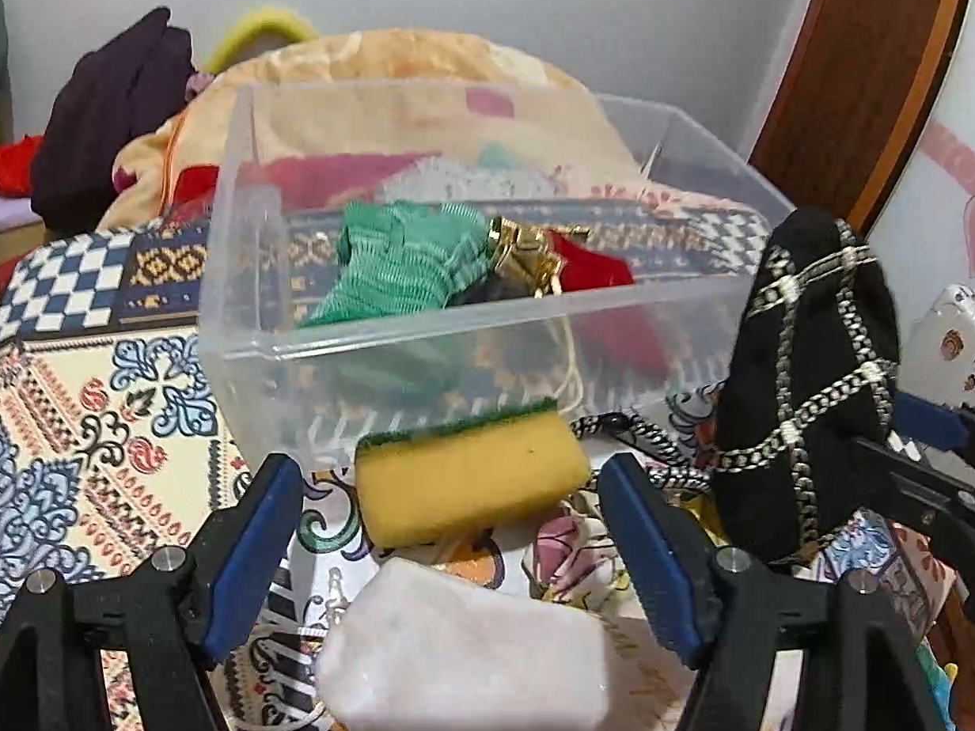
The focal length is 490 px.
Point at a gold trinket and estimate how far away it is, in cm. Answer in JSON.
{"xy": [520, 251], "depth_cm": 19.1}
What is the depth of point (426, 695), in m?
0.086
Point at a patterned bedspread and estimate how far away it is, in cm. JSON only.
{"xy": [81, 394], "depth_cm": 15.8}
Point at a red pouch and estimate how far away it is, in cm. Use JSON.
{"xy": [590, 270], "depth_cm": 22.6}
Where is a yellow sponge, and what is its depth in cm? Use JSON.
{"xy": [468, 475], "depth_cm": 13.0}
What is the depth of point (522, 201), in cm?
28.7
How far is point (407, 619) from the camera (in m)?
0.100
